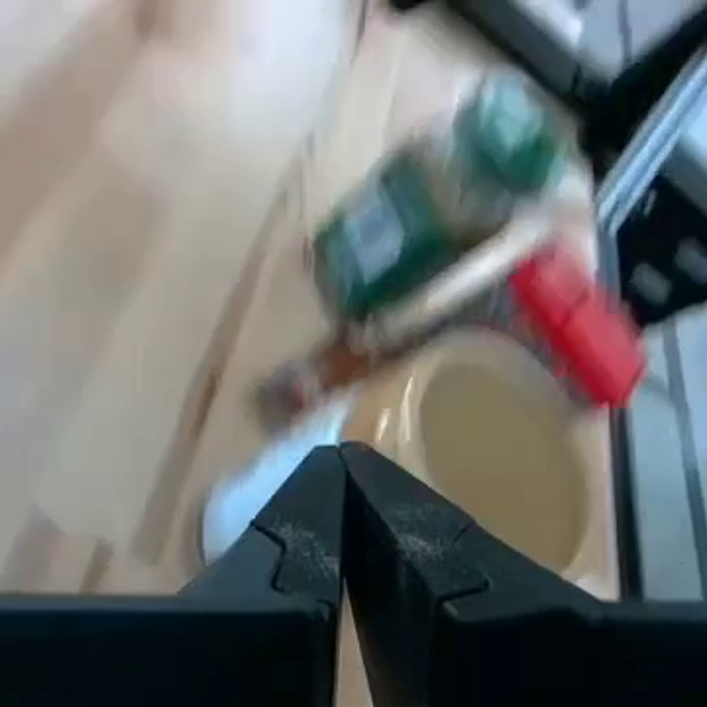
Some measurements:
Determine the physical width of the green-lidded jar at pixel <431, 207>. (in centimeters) About 4.7 centimetres
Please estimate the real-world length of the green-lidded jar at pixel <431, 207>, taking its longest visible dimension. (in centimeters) About 11.3 centimetres
